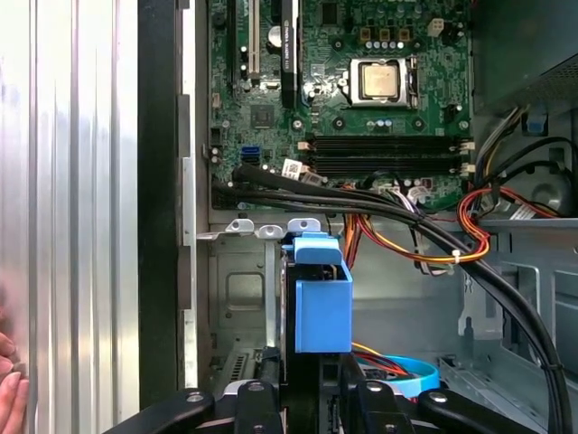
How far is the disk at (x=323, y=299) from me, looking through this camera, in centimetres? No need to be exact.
12 centimetres
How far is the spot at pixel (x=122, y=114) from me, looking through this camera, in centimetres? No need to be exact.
35 centimetres
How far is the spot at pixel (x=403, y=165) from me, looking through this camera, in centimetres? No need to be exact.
33 centimetres
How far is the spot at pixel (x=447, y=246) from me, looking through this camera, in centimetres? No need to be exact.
26 centimetres
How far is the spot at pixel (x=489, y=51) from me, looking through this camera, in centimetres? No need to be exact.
32 centimetres
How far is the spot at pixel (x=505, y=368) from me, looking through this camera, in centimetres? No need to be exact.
29 centimetres
